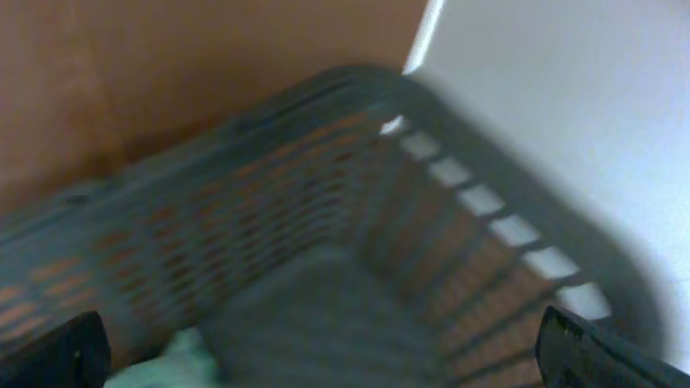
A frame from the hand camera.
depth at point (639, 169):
472 mm.
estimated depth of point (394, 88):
372 mm.
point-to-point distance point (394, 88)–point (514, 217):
143 mm.
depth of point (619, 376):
72 mm.
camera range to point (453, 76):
599 mm.
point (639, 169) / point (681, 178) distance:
37 mm.
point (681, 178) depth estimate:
446 mm.
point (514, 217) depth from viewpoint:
348 mm.
